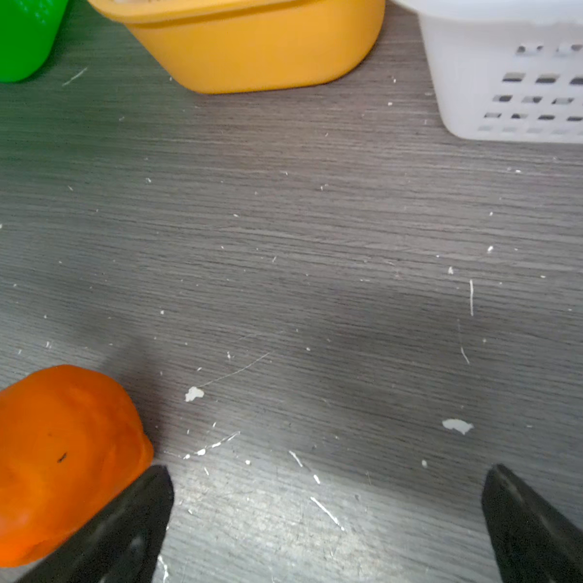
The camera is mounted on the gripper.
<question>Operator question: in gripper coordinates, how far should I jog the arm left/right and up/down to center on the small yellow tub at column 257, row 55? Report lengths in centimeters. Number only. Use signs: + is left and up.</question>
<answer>[4.0, 11.6]</answer>
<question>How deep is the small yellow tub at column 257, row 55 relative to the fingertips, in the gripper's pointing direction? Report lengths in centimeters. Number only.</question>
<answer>14.0</answer>
